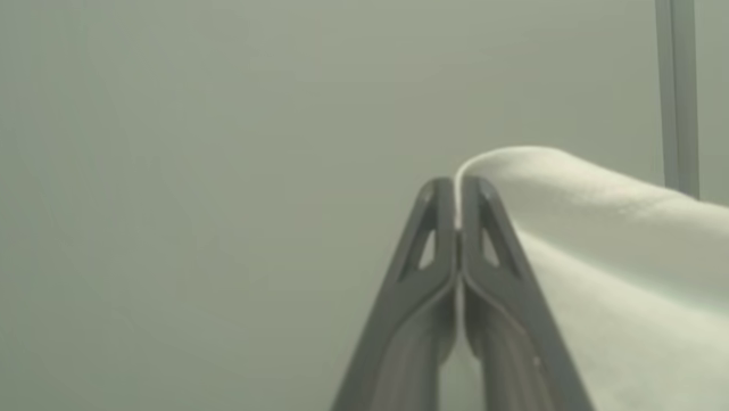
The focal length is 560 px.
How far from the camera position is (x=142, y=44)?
0.498 meters

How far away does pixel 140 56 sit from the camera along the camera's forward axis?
0.500 metres

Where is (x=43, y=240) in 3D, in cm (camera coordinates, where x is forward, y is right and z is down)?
(53.6, -27.4, 2.8)

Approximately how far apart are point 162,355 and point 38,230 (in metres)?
0.159

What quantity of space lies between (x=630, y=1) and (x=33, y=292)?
0.650 metres

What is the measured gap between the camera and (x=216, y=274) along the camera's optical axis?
0.571 m

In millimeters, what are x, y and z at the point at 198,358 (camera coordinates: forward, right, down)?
(592, -158, 146)

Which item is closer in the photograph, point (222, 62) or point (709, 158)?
point (222, 62)

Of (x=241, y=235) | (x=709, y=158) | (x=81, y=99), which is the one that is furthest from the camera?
(x=709, y=158)

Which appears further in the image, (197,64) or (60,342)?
(60,342)

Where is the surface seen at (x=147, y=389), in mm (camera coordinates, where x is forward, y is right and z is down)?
(593, -204, 175)

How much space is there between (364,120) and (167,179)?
18.4 cm

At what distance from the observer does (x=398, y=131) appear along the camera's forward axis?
55.8cm

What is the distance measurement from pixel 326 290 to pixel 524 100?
0.286m

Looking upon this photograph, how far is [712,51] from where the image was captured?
1.952ft

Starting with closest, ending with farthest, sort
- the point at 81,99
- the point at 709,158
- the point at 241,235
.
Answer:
the point at 81,99 → the point at 241,235 → the point at 709,158

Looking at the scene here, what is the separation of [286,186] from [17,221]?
0.223 meters

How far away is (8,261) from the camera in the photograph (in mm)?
538

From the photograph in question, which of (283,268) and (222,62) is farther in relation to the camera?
(283,268)

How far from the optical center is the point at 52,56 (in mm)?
492

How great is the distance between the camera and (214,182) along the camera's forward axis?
1.786ft

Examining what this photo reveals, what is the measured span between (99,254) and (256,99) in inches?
7.69

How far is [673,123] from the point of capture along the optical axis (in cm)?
61.2
